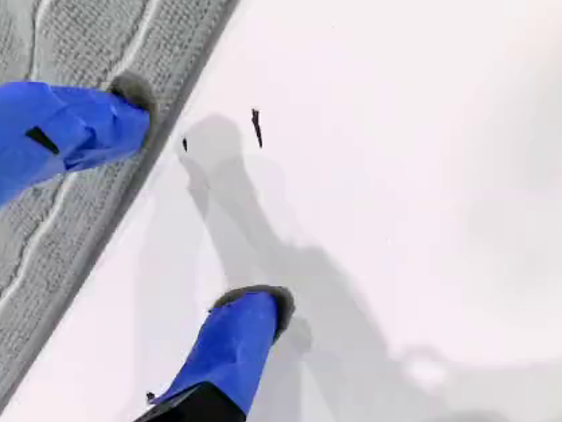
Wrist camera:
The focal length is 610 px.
<question>I'm wondering how far the point at column 518, row 294 is from the point at column 0, row 399.
A: 4.2 centimetres B: 8.8 centimetres C: 2.0 centimetres D: 18.4 centimetres</question>
<answer>D</answer>
<question>I'm wondering how far the point at column 514, row 262 is from the point at column 346, row 315.
A: 4.4 centimetres B: 2.3 centimetres</question>
<answer>A</answer>
<question>I'm wondering how far the point at column 434, row 264 is from the point at column 43, row 372.
A: 14.1 centimetres B: 28.3 centimetres</question>
<answer>A</answer>
<question>Which is farther out, the point at column 413, row 250 or the point at column 0, row 399?
A: the point at column 0, row 399 B: the point at column 413, row 250</question>
<answer>A</answer>
<question>Report the depth value at the point at column 518, row 294.
A: 3.9 centimetres B: 13.5 centimetres C: 25.2 centimetres D: 7.2 centimetres</question>
<answer>B</answer>
<question>How far back from the lens is the point at column 43, row 372?
A: 20.9 centimetres B: 4.9 centimetres C: 10.1 centimetres D: 43.4 centimetres</question>
<answer>A</answer>
